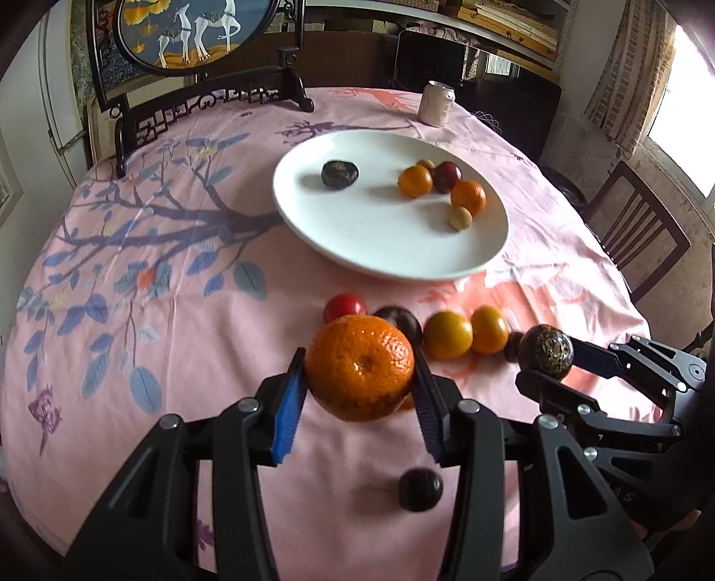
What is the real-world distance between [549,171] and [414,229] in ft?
4.787

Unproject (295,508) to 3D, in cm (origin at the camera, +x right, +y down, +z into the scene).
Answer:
(-3.9, 13.9, 12.4)

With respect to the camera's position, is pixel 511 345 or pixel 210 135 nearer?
pixel 511 345

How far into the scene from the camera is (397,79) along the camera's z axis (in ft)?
3.105

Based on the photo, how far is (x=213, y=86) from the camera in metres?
0.357

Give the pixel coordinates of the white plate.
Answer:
(313, 233)

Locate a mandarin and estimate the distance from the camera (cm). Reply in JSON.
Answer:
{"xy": [360, 367], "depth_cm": 9.7}

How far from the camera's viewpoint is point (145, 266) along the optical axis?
21.2 centimetres

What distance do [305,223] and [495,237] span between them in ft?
0.618

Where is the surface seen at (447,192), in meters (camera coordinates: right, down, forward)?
(0.110, -0.110, 0.308)

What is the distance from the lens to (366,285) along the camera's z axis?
0.229 meters

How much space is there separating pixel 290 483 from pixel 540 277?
1.012 ft

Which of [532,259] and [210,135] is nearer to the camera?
[532,259]

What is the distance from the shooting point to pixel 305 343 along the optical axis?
19.3 centimetres

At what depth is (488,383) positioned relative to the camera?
189 millimetres

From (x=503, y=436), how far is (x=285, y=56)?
62.0 centimetres

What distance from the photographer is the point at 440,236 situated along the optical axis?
269 mm

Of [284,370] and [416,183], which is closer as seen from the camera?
[284,370]

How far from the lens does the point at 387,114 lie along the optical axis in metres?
0.477
